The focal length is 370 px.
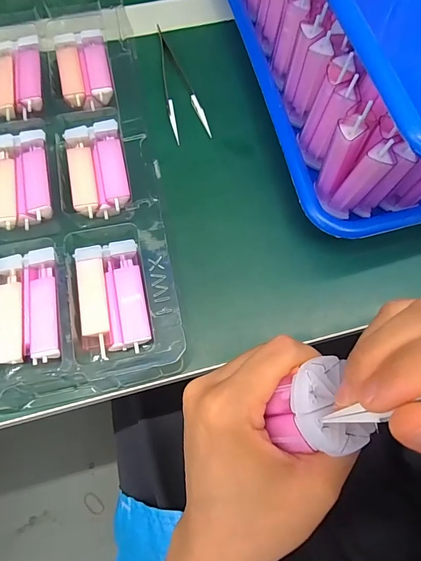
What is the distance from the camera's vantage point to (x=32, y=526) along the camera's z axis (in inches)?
33.70

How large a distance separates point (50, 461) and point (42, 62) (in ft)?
2.892

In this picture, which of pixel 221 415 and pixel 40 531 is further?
pixel 40 531

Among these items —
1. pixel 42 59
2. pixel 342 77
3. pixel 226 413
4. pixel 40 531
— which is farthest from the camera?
pixel 40 531

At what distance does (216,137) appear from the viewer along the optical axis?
29.1 cm

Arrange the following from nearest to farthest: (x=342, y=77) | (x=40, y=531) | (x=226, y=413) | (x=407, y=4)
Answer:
(x=226, y=413) < (x=342, y=77) < (x=407, y=4) < (x=40, y=531)

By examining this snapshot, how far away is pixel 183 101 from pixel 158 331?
19.2cm

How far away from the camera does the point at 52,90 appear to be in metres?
0.281

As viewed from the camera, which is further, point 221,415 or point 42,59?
point 42,59

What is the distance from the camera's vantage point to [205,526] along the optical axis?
0.164 metres

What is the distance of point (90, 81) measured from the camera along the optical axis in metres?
0.289

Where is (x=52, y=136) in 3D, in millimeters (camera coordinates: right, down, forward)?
(-114, -104, 267)

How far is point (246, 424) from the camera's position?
15.6 cm

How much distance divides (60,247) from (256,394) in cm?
15.2

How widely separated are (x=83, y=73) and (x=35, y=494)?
934 mm

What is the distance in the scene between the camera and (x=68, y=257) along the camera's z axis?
234 mm

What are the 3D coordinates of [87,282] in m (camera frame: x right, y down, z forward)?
(-0.077, 0.001, 0.233)

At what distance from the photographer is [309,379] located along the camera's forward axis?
150 mm

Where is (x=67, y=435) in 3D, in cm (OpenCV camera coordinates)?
(-34.9, 38.0, 90.3)

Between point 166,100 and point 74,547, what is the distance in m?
0.994

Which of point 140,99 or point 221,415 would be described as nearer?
point 221,415

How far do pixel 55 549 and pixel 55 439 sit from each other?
0.788 ft

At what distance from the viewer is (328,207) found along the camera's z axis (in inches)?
10.10
